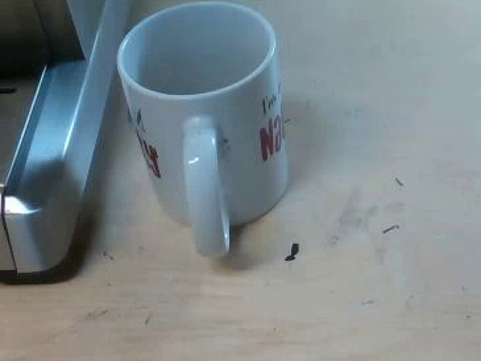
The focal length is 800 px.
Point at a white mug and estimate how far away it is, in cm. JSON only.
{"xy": [203, 112], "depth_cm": 39.0}
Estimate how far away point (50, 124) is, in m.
0.45
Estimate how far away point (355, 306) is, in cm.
41.4
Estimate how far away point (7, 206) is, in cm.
40.7
